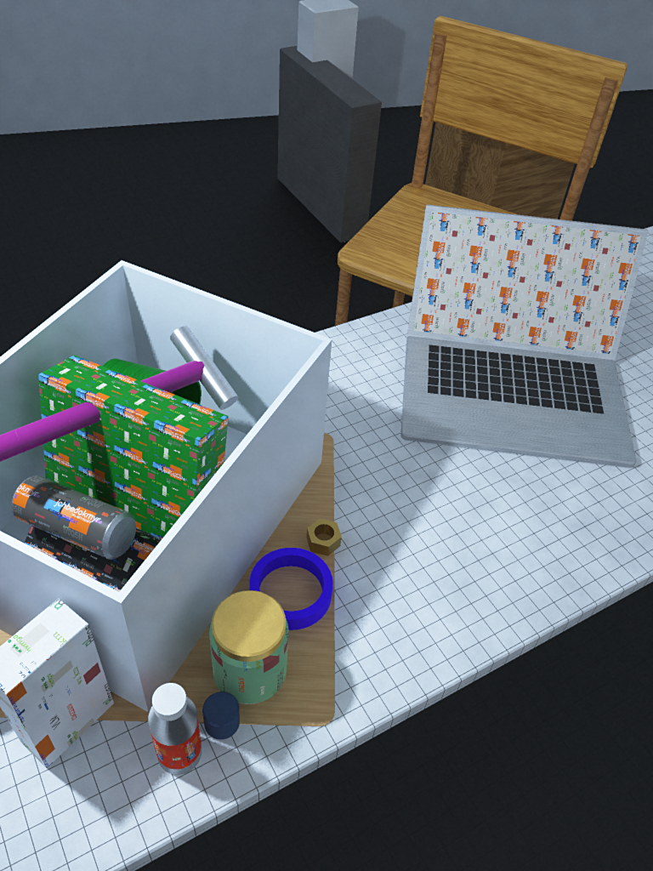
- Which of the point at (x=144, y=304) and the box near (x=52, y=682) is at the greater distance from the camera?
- the point at (x=144, y=304)
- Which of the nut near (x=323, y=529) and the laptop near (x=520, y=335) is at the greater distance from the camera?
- the laptop
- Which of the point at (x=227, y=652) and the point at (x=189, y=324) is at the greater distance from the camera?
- the point at (x=189, y=324)
